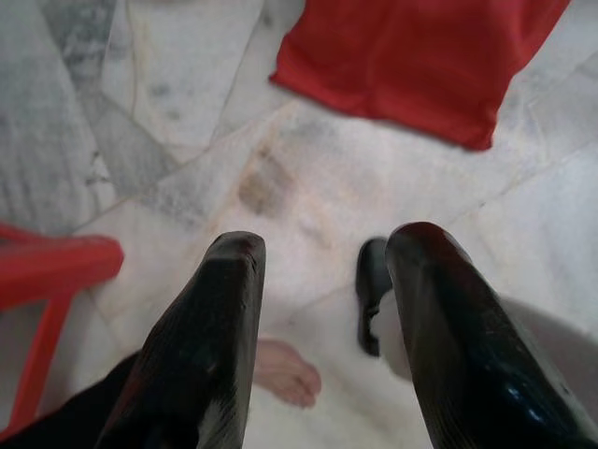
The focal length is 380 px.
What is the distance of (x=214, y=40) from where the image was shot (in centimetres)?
64.7

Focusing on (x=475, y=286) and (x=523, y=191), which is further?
(x=523, y=191)

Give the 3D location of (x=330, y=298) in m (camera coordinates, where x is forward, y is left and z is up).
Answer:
(0.633, -0.049, -0.126)

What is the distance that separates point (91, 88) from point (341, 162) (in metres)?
0.457

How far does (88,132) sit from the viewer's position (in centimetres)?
66.0

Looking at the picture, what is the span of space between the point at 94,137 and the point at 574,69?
812 millimetres

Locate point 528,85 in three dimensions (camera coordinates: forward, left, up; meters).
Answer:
(0.614, -0.372, 0.225)

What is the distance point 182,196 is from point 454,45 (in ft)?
1.542

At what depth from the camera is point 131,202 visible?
0.653 meters

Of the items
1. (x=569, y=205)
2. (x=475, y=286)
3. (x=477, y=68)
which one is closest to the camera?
(x=475, y=286)

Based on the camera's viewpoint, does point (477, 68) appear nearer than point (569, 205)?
Yes

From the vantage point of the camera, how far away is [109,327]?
2.135 feet

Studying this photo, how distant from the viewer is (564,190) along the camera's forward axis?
610 millimetres

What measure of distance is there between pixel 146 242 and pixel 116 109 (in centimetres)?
23.8

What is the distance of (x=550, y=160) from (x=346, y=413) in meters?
0.535

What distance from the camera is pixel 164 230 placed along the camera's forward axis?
650 mm

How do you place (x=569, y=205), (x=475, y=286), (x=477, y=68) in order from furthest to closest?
(x=569, y=205), (x=477, y=68), (x=475, y=286)

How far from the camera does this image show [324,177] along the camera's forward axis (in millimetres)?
633

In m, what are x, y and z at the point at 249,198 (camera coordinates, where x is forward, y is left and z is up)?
(0.642, 0.087, 0.042)

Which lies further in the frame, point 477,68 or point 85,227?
point 85,227

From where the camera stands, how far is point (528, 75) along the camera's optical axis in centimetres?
61.4

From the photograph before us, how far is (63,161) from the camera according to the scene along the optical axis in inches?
26.02

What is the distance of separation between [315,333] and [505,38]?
1.648 feet
